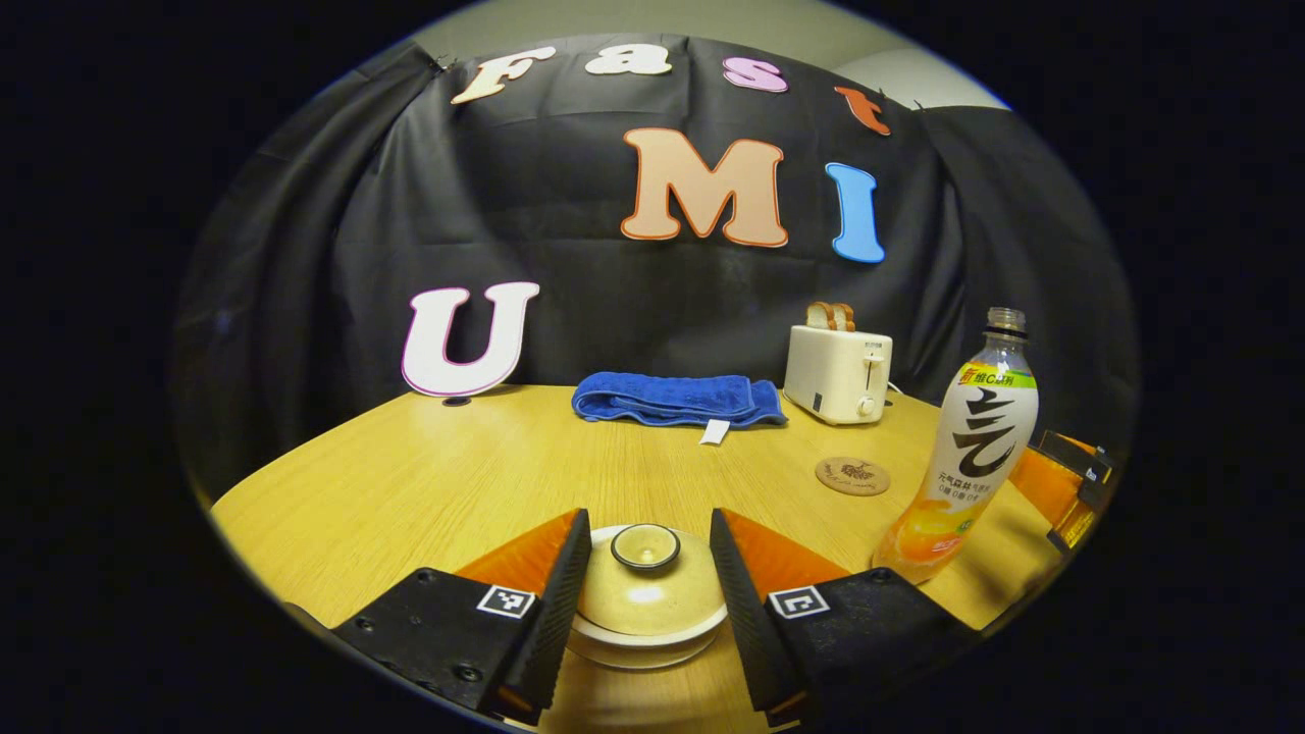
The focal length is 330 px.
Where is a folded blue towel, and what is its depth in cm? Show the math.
Pixel: (678, 399)
Endpoints: (573, 397), (778, 402)
Span in pixels = sqrt((778 - 573)^2 + (402 - 397)^2) = 205 px
Physical span: about 33.8 cm
Depth = focal length * physical span / span in pixels = 330 * 33.8 / 205 = 54.4 cm
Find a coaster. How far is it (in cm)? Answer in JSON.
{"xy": [852, 477], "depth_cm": 27.5}
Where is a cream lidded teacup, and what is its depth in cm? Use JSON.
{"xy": [646, 595], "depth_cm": 9.1}
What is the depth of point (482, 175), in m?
0.55
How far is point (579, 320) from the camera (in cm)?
64.9
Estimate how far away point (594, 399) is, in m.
0.49
